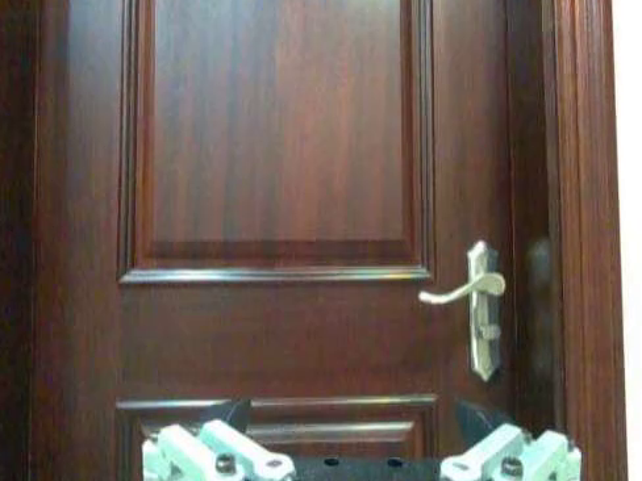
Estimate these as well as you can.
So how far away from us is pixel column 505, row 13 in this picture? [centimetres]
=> roughly 64.1cm
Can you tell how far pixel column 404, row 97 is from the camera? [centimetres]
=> roughly 64.1cm
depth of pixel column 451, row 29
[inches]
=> roughly 25.5in
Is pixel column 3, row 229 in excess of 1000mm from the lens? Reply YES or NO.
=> NO
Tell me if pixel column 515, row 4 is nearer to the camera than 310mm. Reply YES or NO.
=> NO
